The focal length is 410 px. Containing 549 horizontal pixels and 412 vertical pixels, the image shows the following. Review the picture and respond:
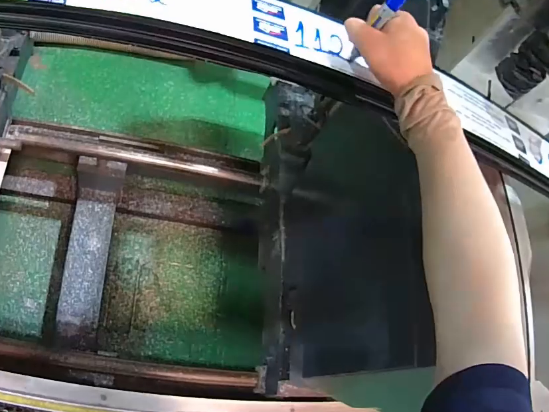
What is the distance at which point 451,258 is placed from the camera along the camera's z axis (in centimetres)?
34.2

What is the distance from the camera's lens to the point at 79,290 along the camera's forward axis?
46.97 inches

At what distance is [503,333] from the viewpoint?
0.968 feet

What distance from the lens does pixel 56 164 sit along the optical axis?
4.783 ft

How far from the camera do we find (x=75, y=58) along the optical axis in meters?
1.903

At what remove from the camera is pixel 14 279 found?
4.157 ft

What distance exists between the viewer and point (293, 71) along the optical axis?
46.7 centimetres

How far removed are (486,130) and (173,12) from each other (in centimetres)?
50.0

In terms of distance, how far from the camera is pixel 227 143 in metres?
1.965

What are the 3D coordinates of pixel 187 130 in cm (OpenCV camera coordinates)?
(-41.0, -37.0, 192.9)

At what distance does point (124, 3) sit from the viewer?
37.3cm

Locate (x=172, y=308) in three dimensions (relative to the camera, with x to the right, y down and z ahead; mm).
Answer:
(-376, 388, 1478)

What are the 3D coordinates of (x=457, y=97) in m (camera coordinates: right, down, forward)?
(0.298, -0.170, 0.590)

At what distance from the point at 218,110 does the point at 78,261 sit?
111.4 centimetres

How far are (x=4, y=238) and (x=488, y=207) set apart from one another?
5.116 feet

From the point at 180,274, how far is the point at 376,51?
4.297 ft
